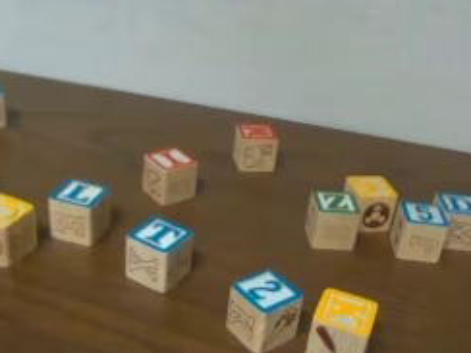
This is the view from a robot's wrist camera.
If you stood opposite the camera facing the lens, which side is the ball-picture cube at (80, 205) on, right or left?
right
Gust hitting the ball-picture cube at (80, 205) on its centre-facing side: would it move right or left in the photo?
left
